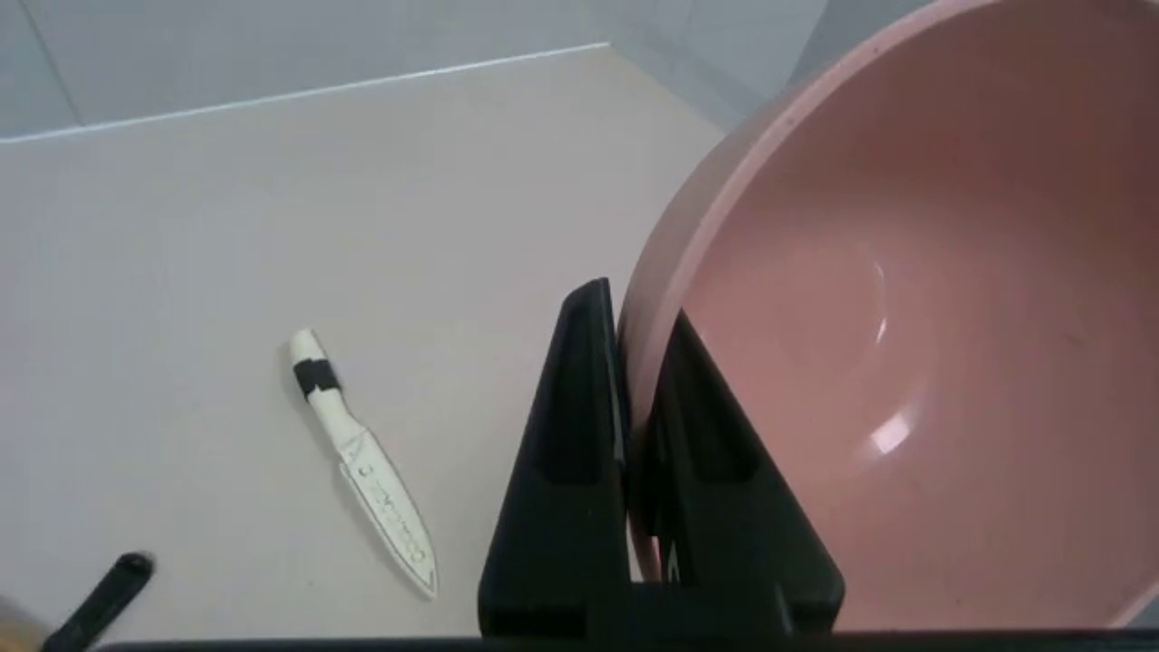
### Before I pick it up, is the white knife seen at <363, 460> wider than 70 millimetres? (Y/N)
N

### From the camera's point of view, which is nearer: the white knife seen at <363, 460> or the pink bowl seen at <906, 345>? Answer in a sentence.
Measured from the camera, the closer of the white knife seen at <363, 460> and the pink bowl seen at <906, 345> is the pink bowl.

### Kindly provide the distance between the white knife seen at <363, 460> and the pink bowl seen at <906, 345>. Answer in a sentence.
The vector from the white knife seen at <363, 460> to the pink bowl seen at <906, 345> has a length of 315 millimetres.

